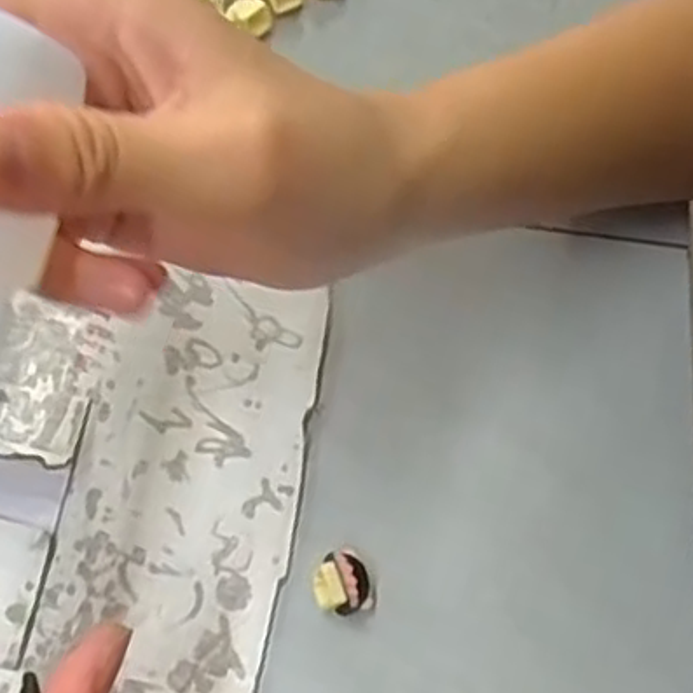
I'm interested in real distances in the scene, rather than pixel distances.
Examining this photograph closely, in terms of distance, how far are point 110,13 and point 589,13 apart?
0.754 feet

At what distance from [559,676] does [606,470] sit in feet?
0.192

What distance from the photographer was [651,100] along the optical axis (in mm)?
288

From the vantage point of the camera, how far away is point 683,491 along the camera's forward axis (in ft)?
0.980

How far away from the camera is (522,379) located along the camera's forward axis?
12.36 inches

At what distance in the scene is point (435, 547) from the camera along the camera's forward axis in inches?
11.41

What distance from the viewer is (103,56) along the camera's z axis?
199 millimetres

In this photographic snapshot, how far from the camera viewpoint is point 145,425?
0.970 feet

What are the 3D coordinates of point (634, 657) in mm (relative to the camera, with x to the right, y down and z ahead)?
(76, 82, 285)

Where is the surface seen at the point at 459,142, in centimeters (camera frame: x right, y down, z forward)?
(2.6, -4.8, 23.7)

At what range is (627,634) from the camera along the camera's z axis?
0.939 feet

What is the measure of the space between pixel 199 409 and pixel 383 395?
0.055 metres

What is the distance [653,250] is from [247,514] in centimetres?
15.6

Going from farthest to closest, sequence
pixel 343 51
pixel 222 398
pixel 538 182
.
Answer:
pixel 343 51 → pixel 222 398 → pixel 538 182

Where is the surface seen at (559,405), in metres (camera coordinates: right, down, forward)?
(0.063, 0.017, 0.312)

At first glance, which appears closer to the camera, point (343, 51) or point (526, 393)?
point (526, 393)

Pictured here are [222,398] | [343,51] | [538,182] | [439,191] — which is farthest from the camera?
[343,51]

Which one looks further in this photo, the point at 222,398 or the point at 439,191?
the point at 222,398

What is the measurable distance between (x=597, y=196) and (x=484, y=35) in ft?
0.329

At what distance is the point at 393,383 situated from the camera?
30.9cm

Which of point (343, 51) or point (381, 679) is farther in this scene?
point (343, 51)

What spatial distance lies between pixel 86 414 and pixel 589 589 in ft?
0.490

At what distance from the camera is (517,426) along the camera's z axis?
0.307 m
